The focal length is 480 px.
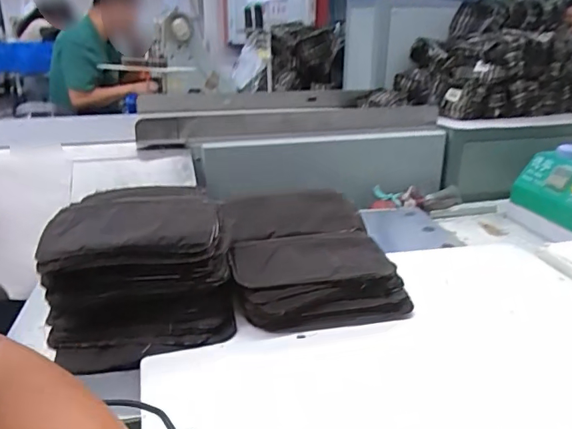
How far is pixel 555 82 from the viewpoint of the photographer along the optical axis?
1461 millimetres

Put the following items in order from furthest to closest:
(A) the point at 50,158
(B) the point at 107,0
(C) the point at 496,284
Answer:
(B) the point at 107,0
(A) the point at 50,158
(C) the point at 496,284

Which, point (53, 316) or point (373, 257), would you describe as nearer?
point (53, 316)

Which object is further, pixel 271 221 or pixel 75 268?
pixel 271 221

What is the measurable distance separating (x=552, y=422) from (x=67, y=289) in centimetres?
54.5

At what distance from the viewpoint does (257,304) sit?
0.522 m

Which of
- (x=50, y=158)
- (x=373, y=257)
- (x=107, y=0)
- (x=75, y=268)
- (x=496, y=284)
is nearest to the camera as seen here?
(x=75, y=268)

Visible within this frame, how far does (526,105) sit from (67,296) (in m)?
1.406

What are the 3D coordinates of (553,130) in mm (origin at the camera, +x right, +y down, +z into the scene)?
(759, -239, 1364)

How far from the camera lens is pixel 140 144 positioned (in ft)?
3.734

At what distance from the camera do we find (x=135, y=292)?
0.529 metres

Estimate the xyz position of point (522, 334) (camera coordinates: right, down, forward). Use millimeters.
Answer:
(279, 141, 568)

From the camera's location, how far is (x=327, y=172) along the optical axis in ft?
4.191

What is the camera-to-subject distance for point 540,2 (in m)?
1.582

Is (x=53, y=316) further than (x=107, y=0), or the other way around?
(x=107, y=0)

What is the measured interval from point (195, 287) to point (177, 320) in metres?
0.041

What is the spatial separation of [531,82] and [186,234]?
51.22 inches

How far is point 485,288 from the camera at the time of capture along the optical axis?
25.80 inches

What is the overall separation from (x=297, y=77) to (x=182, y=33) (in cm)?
48.9

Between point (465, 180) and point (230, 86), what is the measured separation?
3.304 ft

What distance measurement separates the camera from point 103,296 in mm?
522

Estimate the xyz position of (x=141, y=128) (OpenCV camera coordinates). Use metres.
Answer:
(-0.339, -0.203, 1.129)

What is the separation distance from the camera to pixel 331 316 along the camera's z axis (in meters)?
0.546
